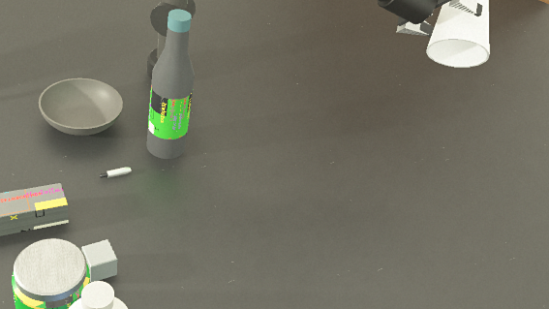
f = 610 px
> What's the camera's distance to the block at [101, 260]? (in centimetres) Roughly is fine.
72 centimetres
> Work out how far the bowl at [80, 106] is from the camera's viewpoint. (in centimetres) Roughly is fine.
97 centimetres
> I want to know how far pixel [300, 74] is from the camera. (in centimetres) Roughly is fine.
117 centimetres
